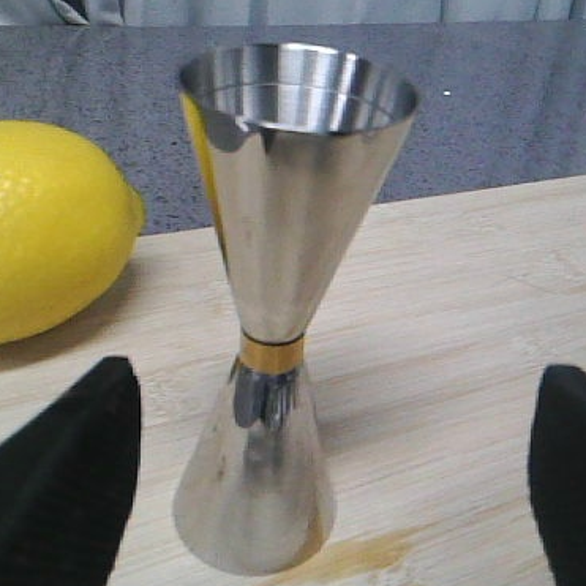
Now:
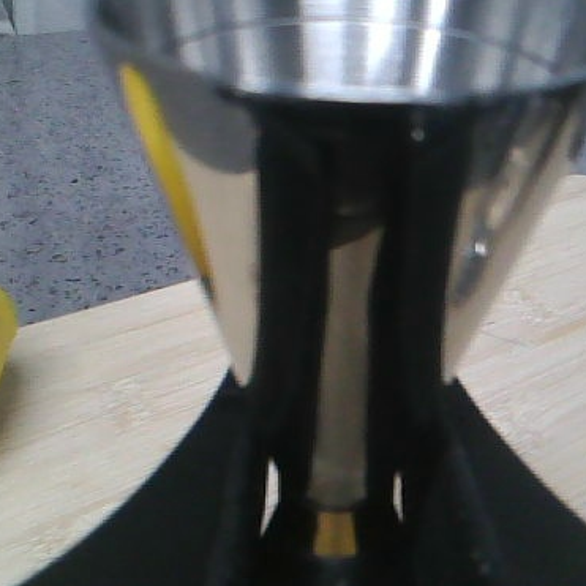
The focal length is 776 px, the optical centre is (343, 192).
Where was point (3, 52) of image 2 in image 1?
[114, 39]
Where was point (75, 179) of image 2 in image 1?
[174, 142]
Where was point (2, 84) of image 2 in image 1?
[113, 64]
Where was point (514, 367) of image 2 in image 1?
[544, 308]
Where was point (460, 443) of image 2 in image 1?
on the gripper
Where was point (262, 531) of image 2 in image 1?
on the gripper
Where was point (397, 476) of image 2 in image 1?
on the gripper
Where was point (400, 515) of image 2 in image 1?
on the gripper
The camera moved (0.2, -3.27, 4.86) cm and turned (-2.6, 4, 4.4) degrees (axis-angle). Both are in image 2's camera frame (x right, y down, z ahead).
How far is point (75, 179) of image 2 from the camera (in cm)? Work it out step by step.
Match in image 1: (174, 142)
Lens distortion: small
With the camera's turn undone = (174, 142) rotated by (2.6, -4, -4.4) degrees = (111, 121)
Parallax in y = 121 - 179 = -58 px
Pixels from centre = 121 - 192 = -71 px
Depth = (focal length · move down - pixels from centre · move ahead) / parallax = (776 · (-3.27) - (-71) · 4.86) / (-58) = (-2537.52 - (-345.06)) / (-58) = -2192.46 / (-58) = 37.8 cm
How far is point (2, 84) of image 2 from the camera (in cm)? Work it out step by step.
Match in image 1: (113, 64)
Lens distortion: small
With the camera's turn undone = (113, 64) rotated by (2.6, -4, -4.4) degrees = (40, 45)
Parallax in y = 45 - 84 = -39 px
Pixels from centre = 45 - 192 = -147 px
Depth = (focal length · move down - pixels from centre · move ahead) / parallax = (776 · (-3.27) - (-147) · 4.86) / (-39) = (-2537.52 - (-714.42)) / (-39) = -1823.1 / (-39) = 46.7 cm
